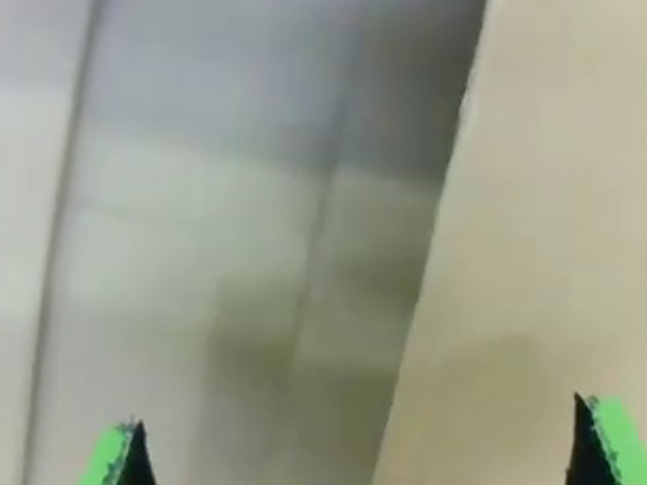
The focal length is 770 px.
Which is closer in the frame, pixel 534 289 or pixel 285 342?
pixel 534 289

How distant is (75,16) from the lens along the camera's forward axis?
0.875ft

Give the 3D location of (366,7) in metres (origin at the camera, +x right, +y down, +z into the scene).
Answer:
(0.016, -0.087, 0.279)

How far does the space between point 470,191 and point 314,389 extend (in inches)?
6.22

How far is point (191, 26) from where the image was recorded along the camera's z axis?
0.27 metres

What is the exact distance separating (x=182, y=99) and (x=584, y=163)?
0.527 feet

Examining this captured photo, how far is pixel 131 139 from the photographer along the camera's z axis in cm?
27.7

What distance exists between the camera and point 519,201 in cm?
15.8

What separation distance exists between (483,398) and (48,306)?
7.12 inches

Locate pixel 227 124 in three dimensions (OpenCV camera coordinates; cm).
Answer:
(-3.5, -4.3, 27.9)

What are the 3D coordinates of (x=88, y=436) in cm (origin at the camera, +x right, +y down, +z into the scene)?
(-9.2, 7.5, 28.7)

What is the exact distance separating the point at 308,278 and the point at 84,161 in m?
0.09

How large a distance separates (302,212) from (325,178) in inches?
0.60

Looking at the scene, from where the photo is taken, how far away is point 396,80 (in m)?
0.28

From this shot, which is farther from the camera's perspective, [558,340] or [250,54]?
[250,54]

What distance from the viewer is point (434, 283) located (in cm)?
15.5

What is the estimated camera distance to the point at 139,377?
0.29 meters

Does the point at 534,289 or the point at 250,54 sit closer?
the point at 534,289

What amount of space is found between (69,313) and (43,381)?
0.03 m

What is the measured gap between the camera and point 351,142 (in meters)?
0.28

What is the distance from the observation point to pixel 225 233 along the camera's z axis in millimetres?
284
